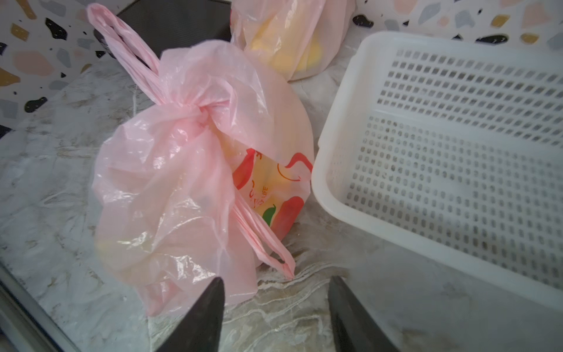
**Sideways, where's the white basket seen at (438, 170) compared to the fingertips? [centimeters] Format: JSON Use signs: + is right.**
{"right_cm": 22.9}

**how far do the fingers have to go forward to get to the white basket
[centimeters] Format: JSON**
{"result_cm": 19.4}

